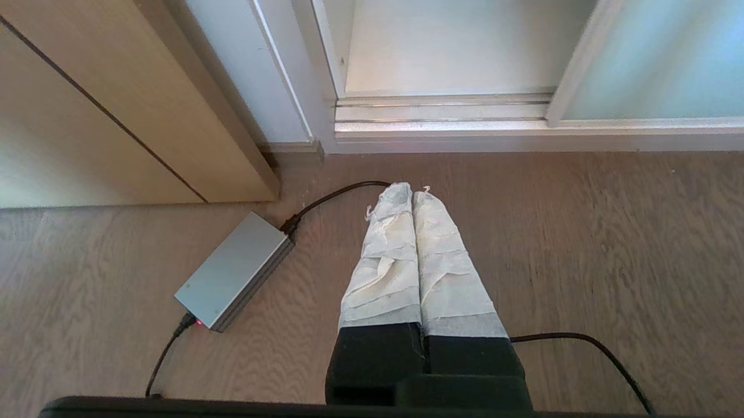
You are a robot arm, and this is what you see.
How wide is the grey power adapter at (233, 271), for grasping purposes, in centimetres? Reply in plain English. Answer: About 10.8 cm.
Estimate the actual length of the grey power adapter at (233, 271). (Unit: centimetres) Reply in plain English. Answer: It's 20.5 cm long.
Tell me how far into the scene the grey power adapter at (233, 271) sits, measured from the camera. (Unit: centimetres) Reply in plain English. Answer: Close to 68.7 cm.
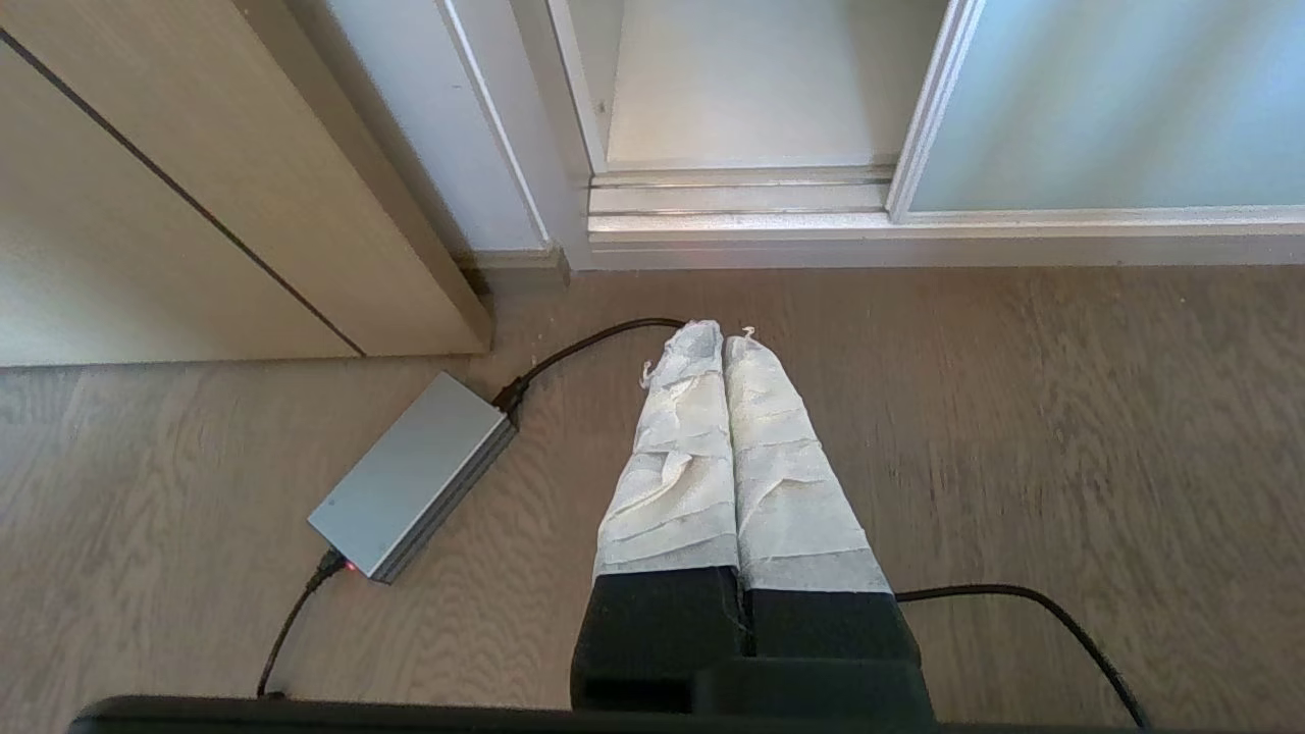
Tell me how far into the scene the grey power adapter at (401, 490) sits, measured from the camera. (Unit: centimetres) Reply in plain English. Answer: Close to 68.4 cm.
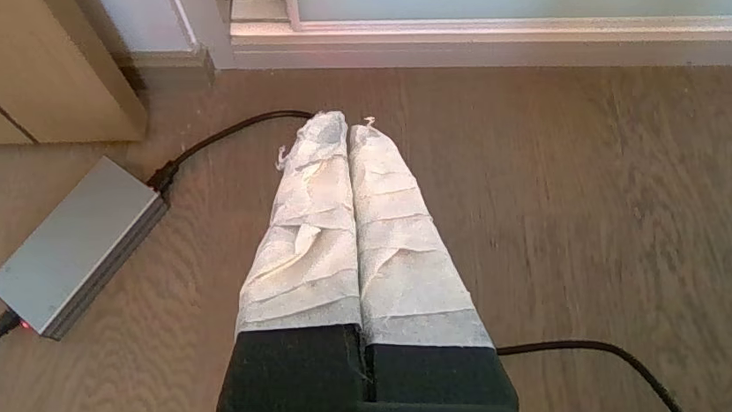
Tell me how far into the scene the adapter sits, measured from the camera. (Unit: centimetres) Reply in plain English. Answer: Close to 67.7 cm.
